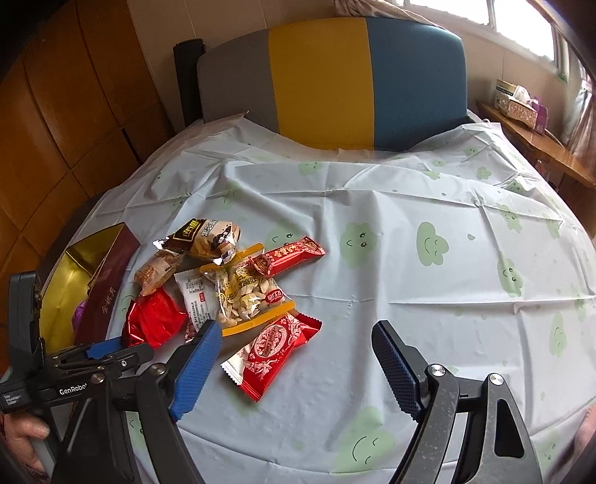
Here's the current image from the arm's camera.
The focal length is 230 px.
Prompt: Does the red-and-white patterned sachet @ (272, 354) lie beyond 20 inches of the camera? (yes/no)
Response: no

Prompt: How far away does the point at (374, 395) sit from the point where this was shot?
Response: 6.4 inches

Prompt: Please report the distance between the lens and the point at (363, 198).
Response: 11.9 inches

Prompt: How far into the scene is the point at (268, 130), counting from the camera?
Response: 29.6 inches

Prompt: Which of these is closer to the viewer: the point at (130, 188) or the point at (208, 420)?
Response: the point at (208, 420)

